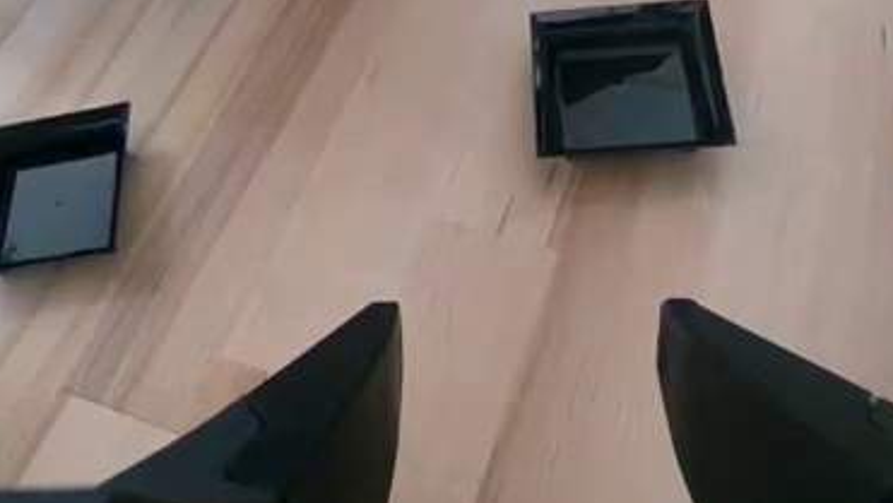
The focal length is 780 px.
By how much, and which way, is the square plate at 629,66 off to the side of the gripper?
right by 4.7 cm
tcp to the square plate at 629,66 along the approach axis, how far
18.0 cm
